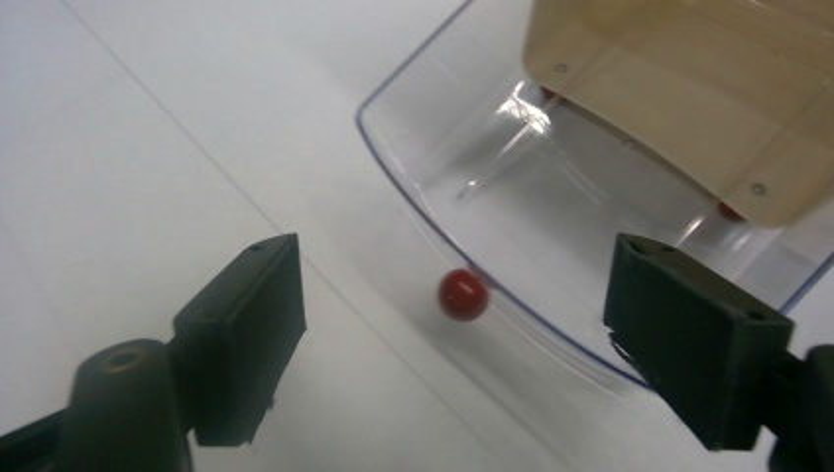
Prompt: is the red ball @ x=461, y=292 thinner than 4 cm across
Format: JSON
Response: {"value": true}

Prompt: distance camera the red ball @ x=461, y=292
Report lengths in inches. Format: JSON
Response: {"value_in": 5.3}

